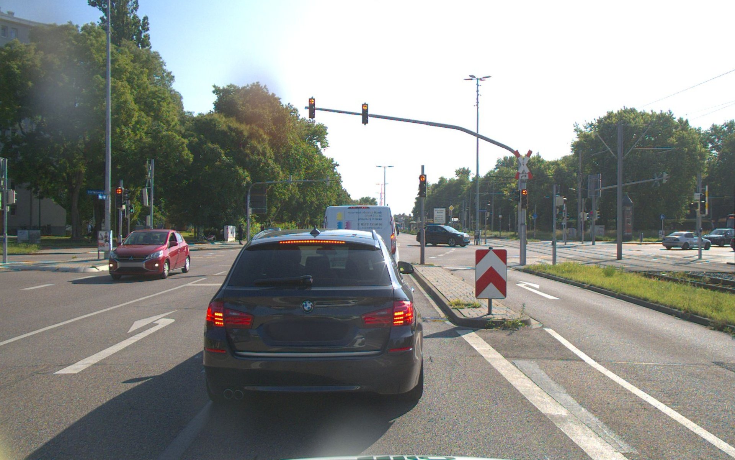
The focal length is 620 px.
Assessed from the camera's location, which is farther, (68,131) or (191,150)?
(191,150)

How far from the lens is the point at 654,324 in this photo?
1007 cm

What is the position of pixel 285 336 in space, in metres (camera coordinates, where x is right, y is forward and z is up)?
(-0.64, 4.53, -0.77)

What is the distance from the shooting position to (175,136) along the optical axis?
51947 millimetres

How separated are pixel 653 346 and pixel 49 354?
7785mm

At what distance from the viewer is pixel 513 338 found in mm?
8938

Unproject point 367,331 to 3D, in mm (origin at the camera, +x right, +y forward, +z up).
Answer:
(-44, 4315, -696)

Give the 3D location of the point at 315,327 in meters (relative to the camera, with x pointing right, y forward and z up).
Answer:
(-0.43, 4.56, -0.71)

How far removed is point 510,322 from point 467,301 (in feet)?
6.43

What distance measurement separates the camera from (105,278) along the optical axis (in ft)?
64.8

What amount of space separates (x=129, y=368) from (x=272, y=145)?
60.4 meters

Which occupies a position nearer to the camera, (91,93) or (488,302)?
(488,302)

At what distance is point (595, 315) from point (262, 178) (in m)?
53.6

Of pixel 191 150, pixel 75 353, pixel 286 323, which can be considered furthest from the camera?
pixel 191 150

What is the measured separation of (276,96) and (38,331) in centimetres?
6038

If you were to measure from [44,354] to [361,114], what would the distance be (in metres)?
20.5

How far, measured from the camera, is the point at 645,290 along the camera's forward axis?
14.4m

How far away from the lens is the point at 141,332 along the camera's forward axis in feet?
29.8

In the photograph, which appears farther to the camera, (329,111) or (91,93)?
(91,93)

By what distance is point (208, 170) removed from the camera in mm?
65996

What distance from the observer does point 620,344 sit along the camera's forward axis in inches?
328

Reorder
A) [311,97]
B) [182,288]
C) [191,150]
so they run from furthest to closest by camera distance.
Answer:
[191,150]
[311,97]
[182,288]

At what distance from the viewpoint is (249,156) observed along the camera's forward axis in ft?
187
